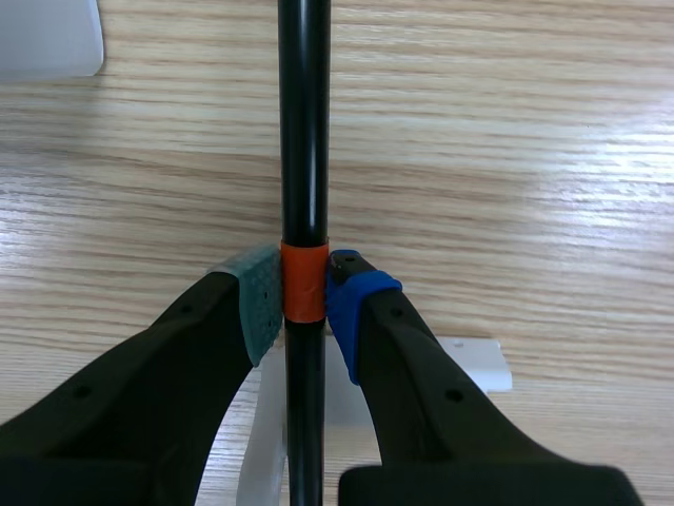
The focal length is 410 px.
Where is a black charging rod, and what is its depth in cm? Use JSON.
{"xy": [302, 137], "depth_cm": 9.4}
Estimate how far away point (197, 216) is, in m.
0.138
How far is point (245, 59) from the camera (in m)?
0.117
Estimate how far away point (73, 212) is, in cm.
13.8
